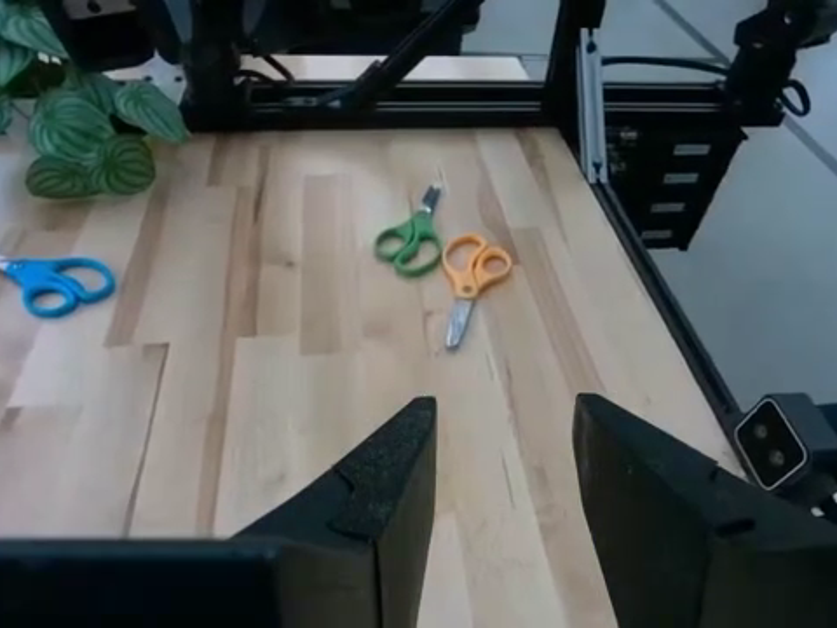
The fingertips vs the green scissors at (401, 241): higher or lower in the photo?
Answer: In the photo, the fingertips appear lower than the green scissors at (401, 241).
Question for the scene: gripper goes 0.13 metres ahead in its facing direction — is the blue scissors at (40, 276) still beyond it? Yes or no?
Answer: Yes.
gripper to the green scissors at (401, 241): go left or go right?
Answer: Confirmed: left.
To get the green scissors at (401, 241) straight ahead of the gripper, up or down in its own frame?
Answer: Move down.
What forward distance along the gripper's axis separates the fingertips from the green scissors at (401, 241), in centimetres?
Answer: Close to 37.3 centimetres.
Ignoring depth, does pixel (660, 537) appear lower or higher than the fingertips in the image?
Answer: Pixel (660, 537) is lower in the image.
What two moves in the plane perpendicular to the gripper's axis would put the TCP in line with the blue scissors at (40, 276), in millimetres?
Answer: It's 314 millimetres left and 55 millimetres down.
